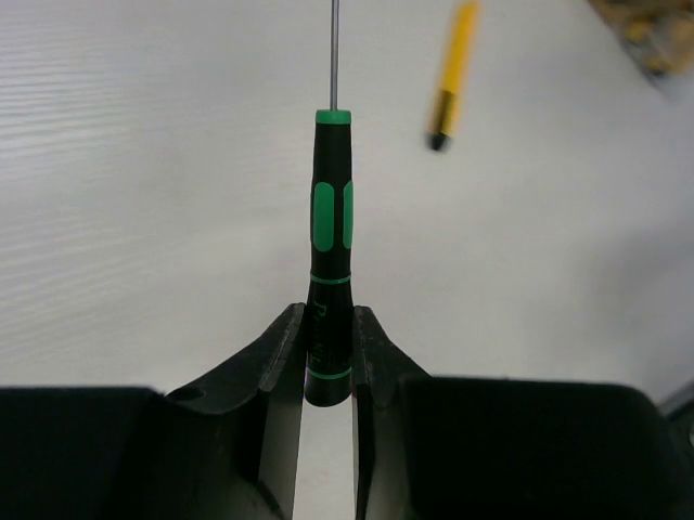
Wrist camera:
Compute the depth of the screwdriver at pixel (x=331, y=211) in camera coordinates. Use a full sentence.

From the viewpoint of this photo, the screwdriver at pixel (x=331, y=211) is 12.2cm away.

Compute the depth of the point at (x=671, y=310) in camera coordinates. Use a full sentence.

From the viewpoint of this photo, the point at (x=671, y=310) is 44.1cm away.

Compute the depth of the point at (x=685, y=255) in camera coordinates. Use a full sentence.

From the viewpoint of this photo, the point at (x=685, y=255) is 43.9cm away.

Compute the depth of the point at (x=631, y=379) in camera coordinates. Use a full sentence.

From the viewpoint of this photo, the point at (x=631, y=379) is 42.7cm away.

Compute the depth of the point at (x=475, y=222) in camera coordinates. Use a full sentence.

From the viewpoint of this photo, the point at (x=475, y=222) is 31.4cm away.

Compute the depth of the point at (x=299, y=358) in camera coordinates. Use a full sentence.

From the viewpoint of this photo, the point at (x=299, y=358) is 11.9cm away.

